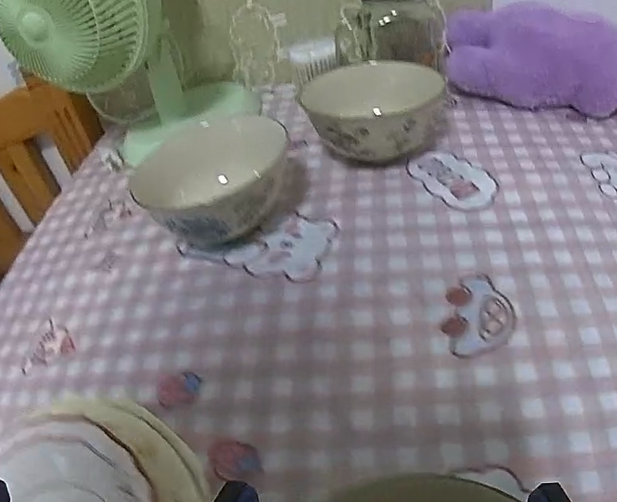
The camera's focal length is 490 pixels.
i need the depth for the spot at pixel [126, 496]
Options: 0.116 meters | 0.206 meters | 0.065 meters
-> 0.206 meters
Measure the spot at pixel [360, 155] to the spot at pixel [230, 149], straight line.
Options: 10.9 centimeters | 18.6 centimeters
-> 10.9 centimeters
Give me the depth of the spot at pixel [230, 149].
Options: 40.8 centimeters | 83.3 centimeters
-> 40.8 centimeters
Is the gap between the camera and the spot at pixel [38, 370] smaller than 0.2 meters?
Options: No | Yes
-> No
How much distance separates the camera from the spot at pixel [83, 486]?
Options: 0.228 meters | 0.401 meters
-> 0.228 meters
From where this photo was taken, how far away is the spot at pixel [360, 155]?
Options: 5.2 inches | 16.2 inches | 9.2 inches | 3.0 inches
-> 16.2 inches
